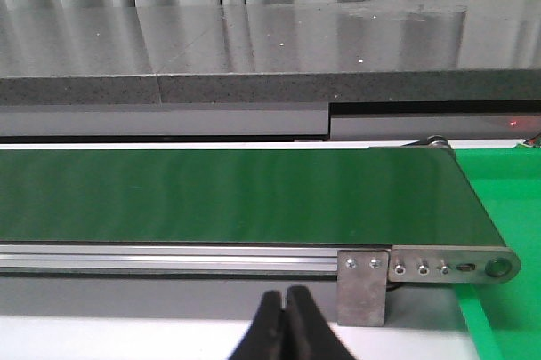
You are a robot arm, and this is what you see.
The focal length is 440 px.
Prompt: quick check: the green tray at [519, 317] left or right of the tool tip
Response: right

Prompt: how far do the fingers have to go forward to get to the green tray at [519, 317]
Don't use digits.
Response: seventeen centimetres

